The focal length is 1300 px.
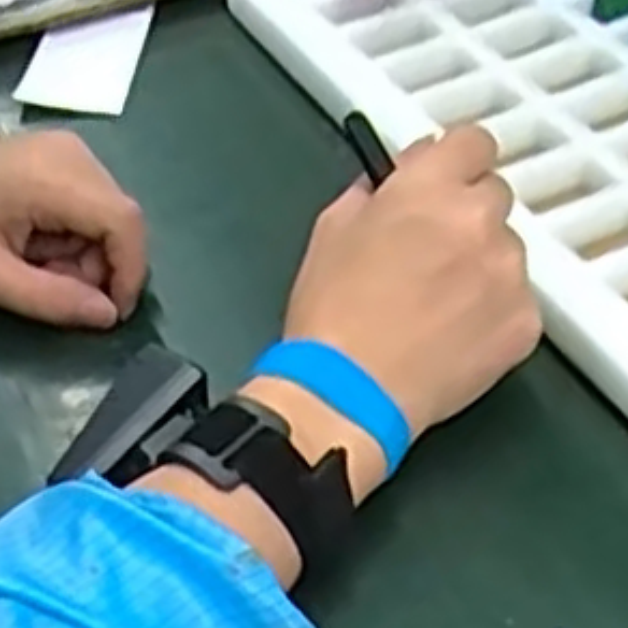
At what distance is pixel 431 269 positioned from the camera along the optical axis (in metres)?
0.47

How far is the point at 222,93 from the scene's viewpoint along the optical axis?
2.211ft

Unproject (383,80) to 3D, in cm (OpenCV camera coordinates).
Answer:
(3.3, -11.1, 63.4)

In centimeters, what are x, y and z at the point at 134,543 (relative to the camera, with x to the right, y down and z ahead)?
(-5.5, 7.0, 39.0)

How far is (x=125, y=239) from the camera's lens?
1.751 feet

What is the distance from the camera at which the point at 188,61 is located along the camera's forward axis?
0.70 m

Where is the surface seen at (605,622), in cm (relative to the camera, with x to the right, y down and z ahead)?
(9.9, 10.6, 45.0)

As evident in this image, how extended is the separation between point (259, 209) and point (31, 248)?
119 mm

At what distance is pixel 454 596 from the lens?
1.496ft

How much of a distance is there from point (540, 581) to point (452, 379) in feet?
0.26

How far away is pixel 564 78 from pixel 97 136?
23.0 centimetres

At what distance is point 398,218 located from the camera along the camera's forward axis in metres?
0.47

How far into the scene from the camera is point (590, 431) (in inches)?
19.79

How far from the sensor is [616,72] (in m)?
0.65

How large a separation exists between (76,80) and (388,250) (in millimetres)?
324

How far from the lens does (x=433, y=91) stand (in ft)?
2.08
